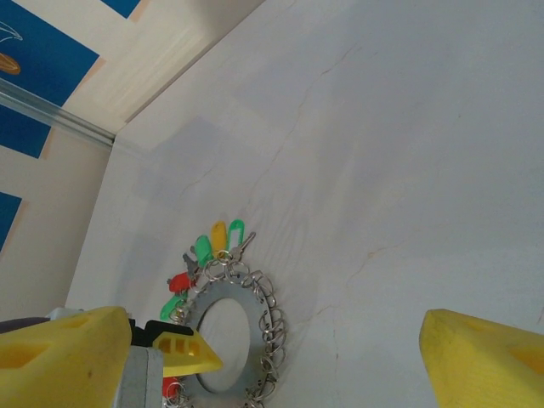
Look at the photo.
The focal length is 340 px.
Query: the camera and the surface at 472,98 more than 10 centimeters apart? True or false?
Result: true
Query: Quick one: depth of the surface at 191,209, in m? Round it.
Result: ~0.46 meters
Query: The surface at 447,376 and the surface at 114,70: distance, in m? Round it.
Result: ~0.83 meters
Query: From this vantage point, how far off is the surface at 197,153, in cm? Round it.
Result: ~50 centimeters
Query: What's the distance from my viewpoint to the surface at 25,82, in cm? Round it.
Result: ~77 centimeters
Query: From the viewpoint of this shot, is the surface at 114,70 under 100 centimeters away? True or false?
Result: true
